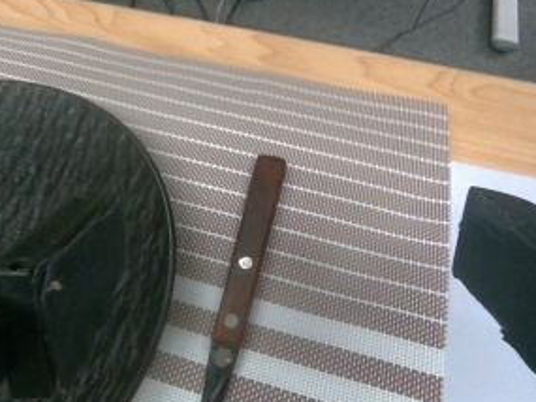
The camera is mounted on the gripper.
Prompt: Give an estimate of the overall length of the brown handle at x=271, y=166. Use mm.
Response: Approximately 96 millimeters.

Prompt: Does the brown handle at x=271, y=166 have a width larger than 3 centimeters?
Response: No.

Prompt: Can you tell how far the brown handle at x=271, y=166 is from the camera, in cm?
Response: Approximately 21 centimeters.

